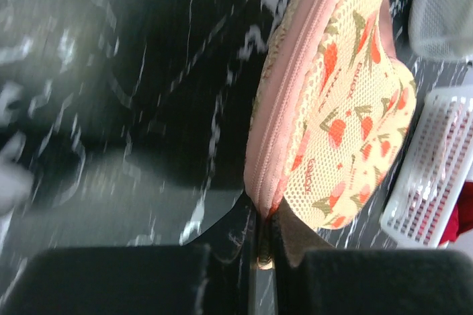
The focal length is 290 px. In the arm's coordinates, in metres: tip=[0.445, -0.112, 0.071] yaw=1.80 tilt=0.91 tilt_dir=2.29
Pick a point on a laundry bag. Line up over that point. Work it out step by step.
Laundry bag: at (335, 103)
Where the gripper would land: (195, 156)
Gap right in the image: about 0.055 m
Gap up in the image: about 0.036 m
Image right, in the arm's axes = (cos(yaw), sin(yaw)) = (cos(1.80), sin(1.80)) = (-0.227, 0.974)
Image up, in the arm's axes = (-sin(yaw), cos(yaw)) = (-0.974, -0.227)
Move = gap right * image right + gap up * image up = 0.055 * (-0.227, 0.974) + 0.036 * (-0.974, -0.227) = (-0.048, 0.045) m
Goal = tip + move = (0.445, -0.112) + (-0.048, 0.045) = (0.397, -0.067) m
Distance to move = sqrt((-0.048)^2 + 0.045^2) = 0.066 m
Already lined up (within 0.02 m)? 0.066 >= 0.02, so no
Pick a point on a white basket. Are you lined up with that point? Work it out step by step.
White basket: at (444, 156)
Where the gripper would land: (195, 156)
Gap right in the image: about 0.411 m
Gap up in the image: about -0.138 m
Image right, in the arm's axes = (cos(yaw), sin(yaw)) = (cos(1.80), sin(1.80)) = (-0.227, 0.974)
Image up, in the arm's axes = (-sin(yaw), cos(yaw)) = (-0.974, -0.227)
Move = gap right * image right + gap up * image up = 0.411 * (-0.227, 0.974) + (-0.138) * (-0.974, -0.227) = (0.041, 0.432) m
Goal = tip + move = (0.445, -0.112) + (0.041, 0.432) = (0.486, 0.320) m
Distance to move = sqrt(0.041^2 + 0.432^2) = 0.434 m
Lined up (within 0.02 m)? 0.434 >= 0.02, so no
